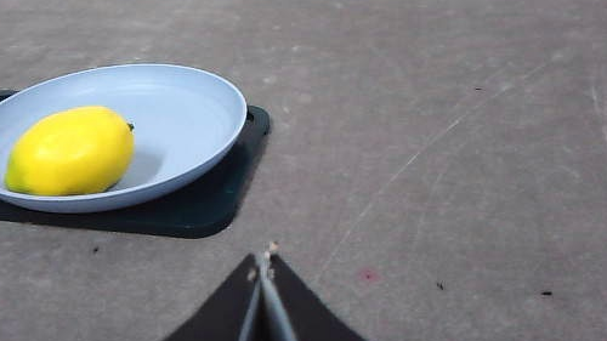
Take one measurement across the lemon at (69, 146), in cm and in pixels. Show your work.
Physical span ≈ 5.5 cm
Opposite edges: (69, 109), (69, 194)
Span in pixels = 194 - 109 = 85 px
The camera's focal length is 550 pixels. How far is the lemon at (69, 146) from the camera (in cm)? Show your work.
Depth = focal length × physical span / span in pixels = 550 × 5.5 / 85 = 35.6 cm
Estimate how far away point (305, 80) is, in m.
0.518
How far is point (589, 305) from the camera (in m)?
0.275
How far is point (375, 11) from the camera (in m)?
0.682
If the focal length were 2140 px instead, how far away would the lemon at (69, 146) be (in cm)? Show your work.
Depth = focal length × physical span / span in pixels = 2140 × 5.5 / 85 = 138.5 cm
